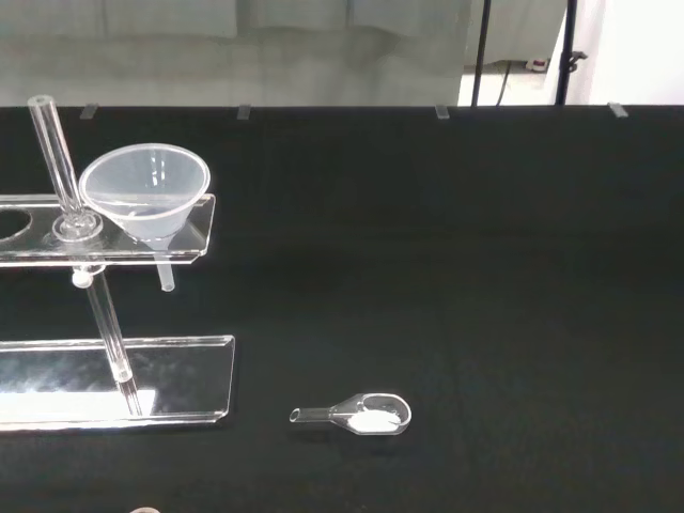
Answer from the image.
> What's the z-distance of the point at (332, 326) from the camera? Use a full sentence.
The z-distance from the camera to the point at (332, 326) is 67.6cm.
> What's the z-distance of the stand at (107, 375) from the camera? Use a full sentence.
The z-distance from the camera to the stand at (107, 375) is 61.8cm.
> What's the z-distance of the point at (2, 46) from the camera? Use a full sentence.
The z-distance from the camera to the point at (2, 46) is 118.9cm.
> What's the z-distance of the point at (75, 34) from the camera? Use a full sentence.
The z-distance from the camera to the point at (75, 34) is 118.1cm.
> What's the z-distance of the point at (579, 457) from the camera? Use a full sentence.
The z-distance from the camera to the point at (579, 457) is 56.8cm.
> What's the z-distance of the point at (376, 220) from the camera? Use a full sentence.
The z-distance from the camera to the point at (376, 220) is 81.8cm.
